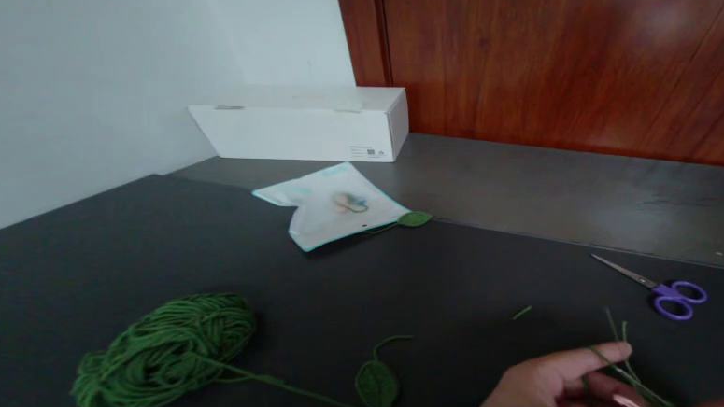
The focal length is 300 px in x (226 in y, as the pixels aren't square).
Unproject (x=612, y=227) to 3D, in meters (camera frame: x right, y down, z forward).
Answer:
(0.339, 0.042, 0.327)

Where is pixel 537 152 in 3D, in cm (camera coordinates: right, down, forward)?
(39.3, -15.9, 60.5)

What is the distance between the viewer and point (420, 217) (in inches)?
16.21

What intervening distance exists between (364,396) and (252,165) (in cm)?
55.6

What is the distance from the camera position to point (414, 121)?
2.567ft

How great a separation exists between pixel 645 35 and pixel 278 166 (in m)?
0.73

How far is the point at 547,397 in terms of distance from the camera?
0.13 meters

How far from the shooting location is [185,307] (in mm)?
297

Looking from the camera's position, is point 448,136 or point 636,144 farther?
point 448,136

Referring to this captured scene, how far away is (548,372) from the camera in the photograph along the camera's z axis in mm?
139

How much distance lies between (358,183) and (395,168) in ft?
0.48

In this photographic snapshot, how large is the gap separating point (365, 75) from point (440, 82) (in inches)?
6.86

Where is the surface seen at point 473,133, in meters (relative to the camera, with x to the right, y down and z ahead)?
(0.273, -0.233, 0.707)

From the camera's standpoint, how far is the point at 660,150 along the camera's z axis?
1.619 ft

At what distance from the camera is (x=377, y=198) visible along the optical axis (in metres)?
0.47

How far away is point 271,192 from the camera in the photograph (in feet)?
1.50

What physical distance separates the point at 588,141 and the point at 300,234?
639 mm

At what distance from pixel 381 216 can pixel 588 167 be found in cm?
46.2

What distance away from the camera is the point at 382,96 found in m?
0.63
